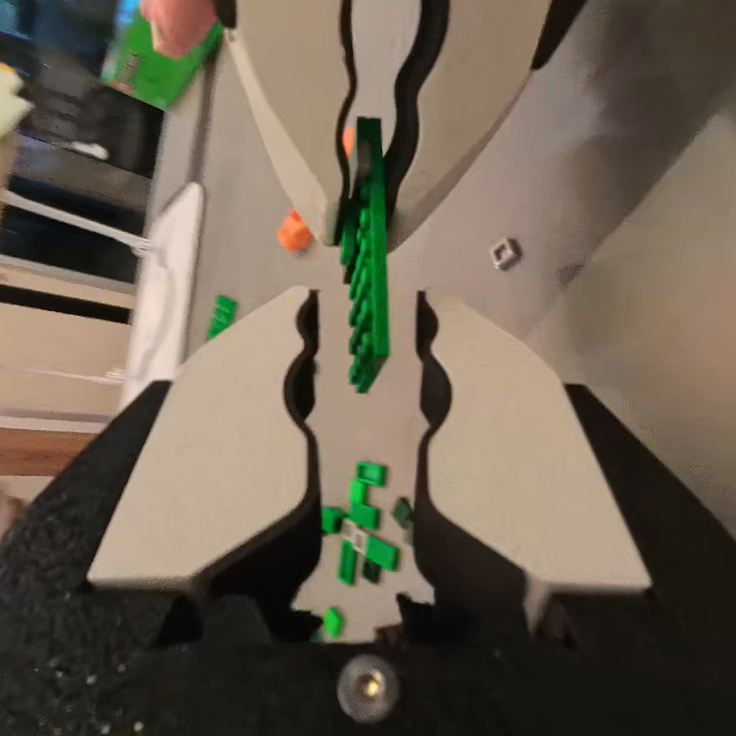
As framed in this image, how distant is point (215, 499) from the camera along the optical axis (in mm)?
74

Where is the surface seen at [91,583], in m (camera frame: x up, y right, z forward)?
(-0.026, -0.034, 0.064)

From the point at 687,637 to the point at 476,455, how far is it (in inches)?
1.28

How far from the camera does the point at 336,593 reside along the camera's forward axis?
22.0cm

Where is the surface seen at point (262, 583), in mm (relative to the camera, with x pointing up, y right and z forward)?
(-29, -14, 72)

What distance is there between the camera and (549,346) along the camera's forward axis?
153mm

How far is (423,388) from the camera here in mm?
105

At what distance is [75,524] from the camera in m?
0.070

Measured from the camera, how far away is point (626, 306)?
0.136 metres

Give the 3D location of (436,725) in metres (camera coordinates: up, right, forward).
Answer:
(-0.032, 0.006, 0.050)

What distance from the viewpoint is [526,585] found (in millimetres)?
66

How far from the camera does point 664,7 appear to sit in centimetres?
13.6

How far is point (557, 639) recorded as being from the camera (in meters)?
0.065
